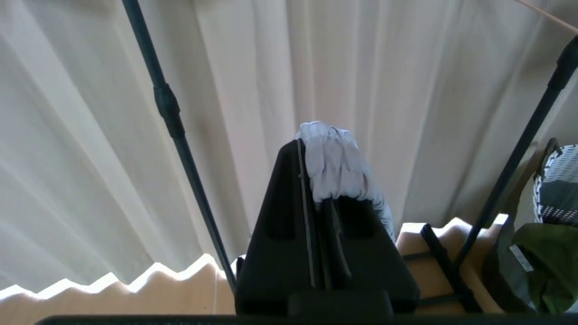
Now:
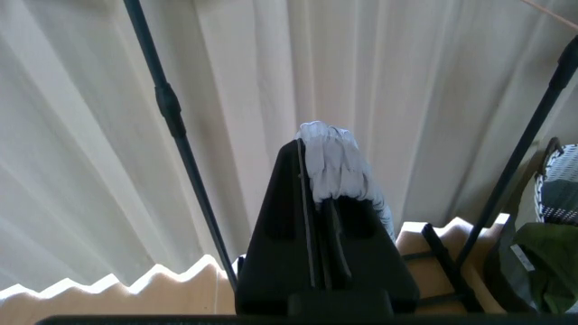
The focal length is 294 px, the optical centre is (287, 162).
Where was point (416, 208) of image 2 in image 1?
[416, 209]
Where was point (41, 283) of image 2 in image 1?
[39, 283]
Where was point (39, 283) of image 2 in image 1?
[37, 284]
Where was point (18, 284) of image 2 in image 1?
[16, 285]
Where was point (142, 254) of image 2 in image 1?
[141, 252]
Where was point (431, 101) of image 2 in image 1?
[430, 102]
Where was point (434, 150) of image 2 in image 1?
[433, 150]
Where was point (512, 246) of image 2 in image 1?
[511, 247]
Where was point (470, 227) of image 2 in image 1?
[469, 227]
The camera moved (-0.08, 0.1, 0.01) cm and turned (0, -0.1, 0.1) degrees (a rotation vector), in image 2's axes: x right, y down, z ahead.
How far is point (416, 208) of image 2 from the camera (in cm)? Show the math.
In image 1: (416, 209)
Lens distortion: small
Without the rotation = (416, 209) rotated by (0, 0.1, -0.1) degrees = (417, 209)
Disparity in x = 417 − 416 = 1 px, too small to triangulate
Depth ≈ 109.7 cm
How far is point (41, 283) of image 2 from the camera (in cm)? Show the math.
In image 1: (39, 283)
Lens distortion: small
Without the rotation = (39, 283) rotated by (0, 0.1, -0.1) degrees = (40, 283)
Disparity in x = 40 − 41 = -1 px, too small to triangulate
Depth ≈ 109.4 cm
